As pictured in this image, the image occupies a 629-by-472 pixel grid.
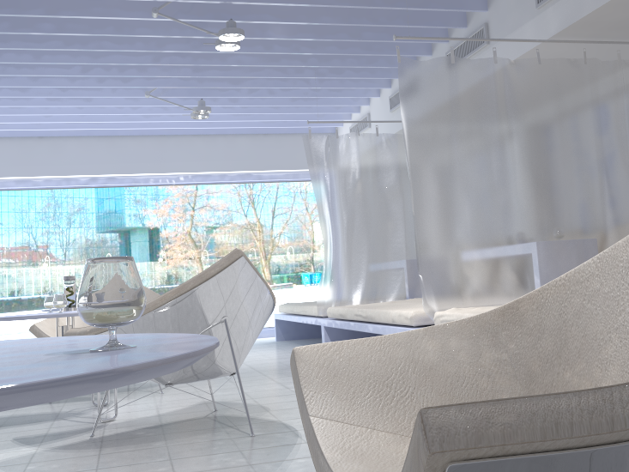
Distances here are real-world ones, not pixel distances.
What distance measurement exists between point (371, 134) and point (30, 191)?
563 cm

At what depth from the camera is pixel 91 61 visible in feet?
19.9

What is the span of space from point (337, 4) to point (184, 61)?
1675 millimetres

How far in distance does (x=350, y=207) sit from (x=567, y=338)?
5.14 meters

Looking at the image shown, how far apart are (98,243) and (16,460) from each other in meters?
7.69

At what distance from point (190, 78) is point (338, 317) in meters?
2.67

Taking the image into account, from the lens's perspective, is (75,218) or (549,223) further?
(75,218)

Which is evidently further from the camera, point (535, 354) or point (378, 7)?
point (378, 7)

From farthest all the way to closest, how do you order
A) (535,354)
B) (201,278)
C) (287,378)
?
1. (287,378)
2. (201,278)
3. (535,354)

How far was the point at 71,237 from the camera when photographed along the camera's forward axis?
33.9ft

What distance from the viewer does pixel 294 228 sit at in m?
11.1

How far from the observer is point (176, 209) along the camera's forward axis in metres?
10.7

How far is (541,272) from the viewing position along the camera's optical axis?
14.5 ft

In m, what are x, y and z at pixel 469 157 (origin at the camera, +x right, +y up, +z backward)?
(0.90, 0.46, -4.39)

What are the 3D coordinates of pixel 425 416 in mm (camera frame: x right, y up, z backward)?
(98, -159, -675)

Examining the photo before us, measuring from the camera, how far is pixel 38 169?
861 cm

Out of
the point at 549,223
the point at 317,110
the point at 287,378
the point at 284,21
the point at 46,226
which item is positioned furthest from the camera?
the point at 46,226

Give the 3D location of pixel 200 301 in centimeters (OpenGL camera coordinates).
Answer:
(-46, -27, -313)

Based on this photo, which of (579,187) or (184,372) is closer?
(184,372)

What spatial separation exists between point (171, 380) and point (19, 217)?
25.5 feet

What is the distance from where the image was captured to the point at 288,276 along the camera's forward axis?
1099 centimetres

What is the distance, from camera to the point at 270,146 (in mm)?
9256

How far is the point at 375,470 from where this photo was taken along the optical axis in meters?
1.17
